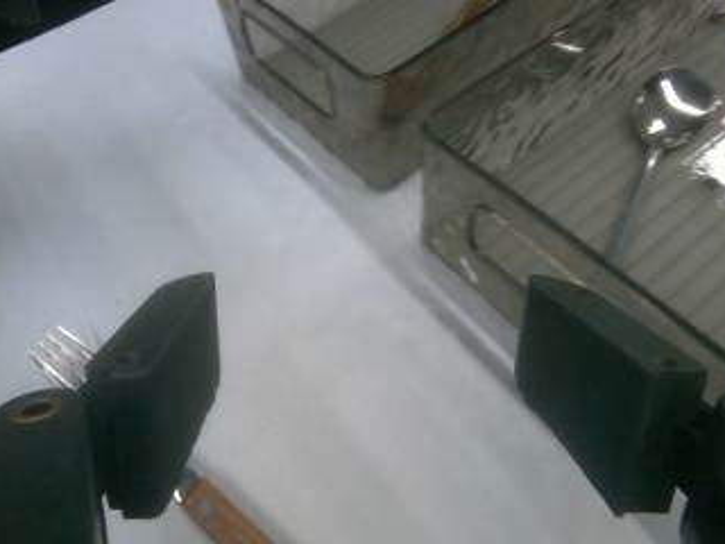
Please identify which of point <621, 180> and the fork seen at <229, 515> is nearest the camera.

Pretty sure it's the fork seen at <229, 515>.

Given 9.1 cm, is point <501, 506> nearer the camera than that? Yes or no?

no

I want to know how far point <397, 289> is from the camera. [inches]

Somewhere near 9.6 in.

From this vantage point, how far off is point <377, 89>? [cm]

I'd estimate 21.1 cm.

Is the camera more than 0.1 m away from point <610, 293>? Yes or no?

yes

